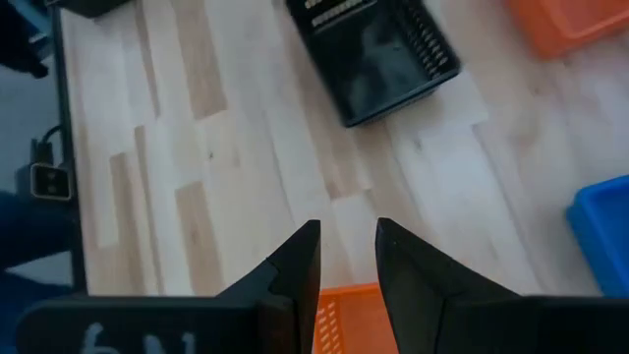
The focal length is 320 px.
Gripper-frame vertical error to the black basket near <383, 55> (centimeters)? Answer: It's 5.9 cm up in the gripper's frame.
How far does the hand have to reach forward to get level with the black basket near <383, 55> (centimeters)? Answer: Still 27.3 cm.
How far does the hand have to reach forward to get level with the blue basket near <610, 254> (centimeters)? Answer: Still 8.4 cm.
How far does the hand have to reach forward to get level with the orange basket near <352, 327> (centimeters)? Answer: Still 14.0 cm.
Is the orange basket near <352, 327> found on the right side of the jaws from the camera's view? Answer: Yep.
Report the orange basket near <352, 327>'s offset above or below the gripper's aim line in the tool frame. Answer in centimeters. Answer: It's 18.6 cm down.
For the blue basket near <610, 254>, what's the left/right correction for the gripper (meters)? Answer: Probably 0.186 m to the right.
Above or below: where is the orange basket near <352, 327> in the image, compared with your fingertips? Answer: In the image, the orange basket near <352, 327> is below the fingertips.
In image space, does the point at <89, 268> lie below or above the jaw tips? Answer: In the 2D image, the point at <89, 268> is below the jaw tips.
